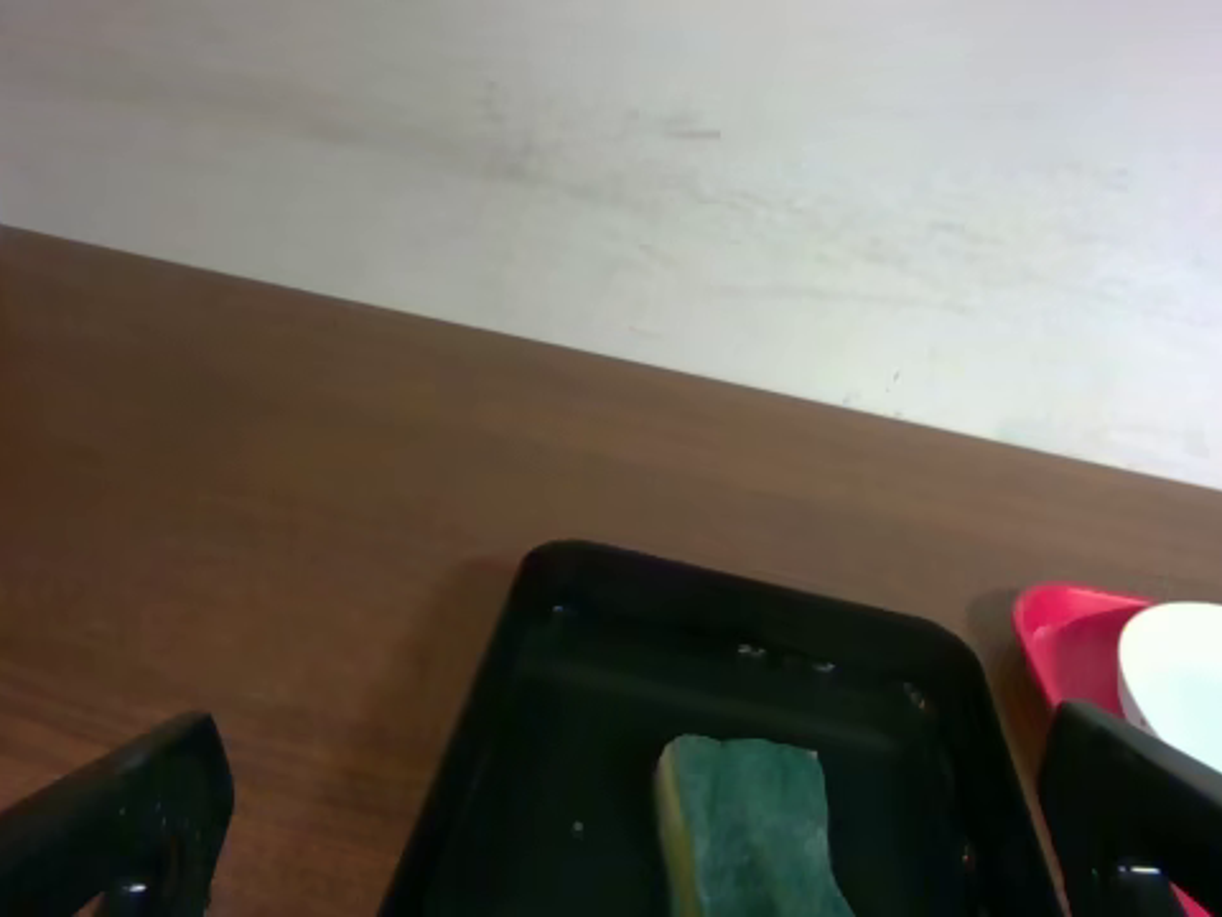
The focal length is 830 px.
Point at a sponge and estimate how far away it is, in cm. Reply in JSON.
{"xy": [737, 788], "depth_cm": 27.0}
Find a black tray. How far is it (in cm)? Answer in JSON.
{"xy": [647, 650], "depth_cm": 35.5}
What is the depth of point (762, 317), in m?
0.609
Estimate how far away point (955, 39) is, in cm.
51.3
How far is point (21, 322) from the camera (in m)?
0.510
